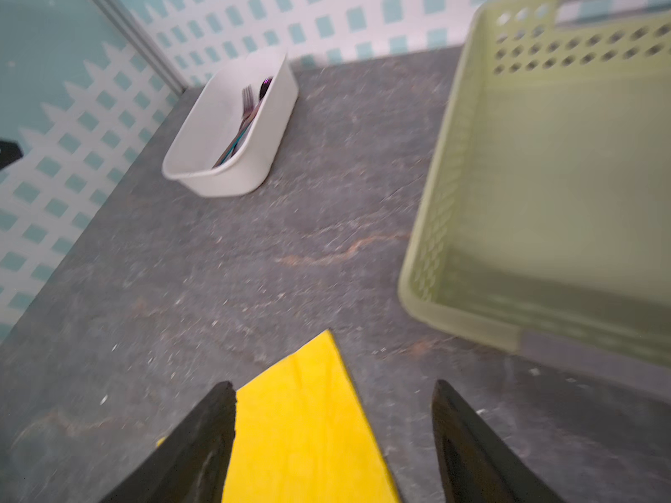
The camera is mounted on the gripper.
[request] What's the range from the camera to the pale green perforated basket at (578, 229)? Roughly is fine.
[reply] The camera is 9 in from the pale green perforated basket.
[request] Should the TCP slide left or right to align with the pale green perforated basket?
[reply] Going by the photo, right.
